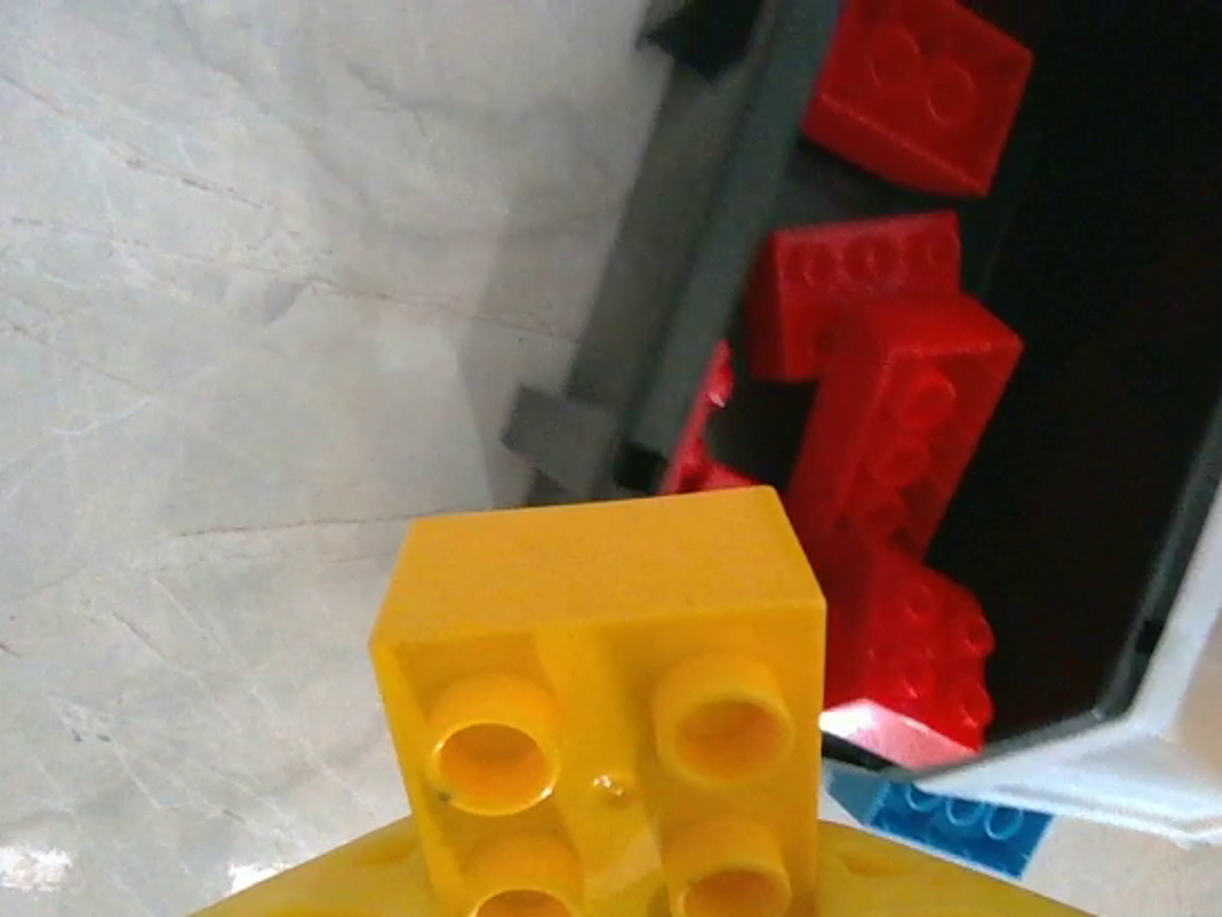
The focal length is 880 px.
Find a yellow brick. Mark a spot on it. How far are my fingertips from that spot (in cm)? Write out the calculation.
Where the fingertips would meet: pixel (638, 867), depth ≈ 9.3 cm
Yellow brick: pixel (602, 668), depth ≈ 6.2 cm
Forward = object depth - fingertip depth = 6.2 - 9.3 = -3.1 cm
Right of the fingertips ≈ -0.3 cm
Down from the fingertips ≈ -2.6 cm
Distance = sqrt(forward^2 + right^2 + down^2) = sqrt((-3.1)^2 + (-0.3)^2 + (-2.6)^2) = 4.1 cm
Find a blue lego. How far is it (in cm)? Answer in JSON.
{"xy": [987, 835], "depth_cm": 24.6}
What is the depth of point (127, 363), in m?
0.17
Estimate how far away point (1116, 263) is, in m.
0.20
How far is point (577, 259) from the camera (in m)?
0.20
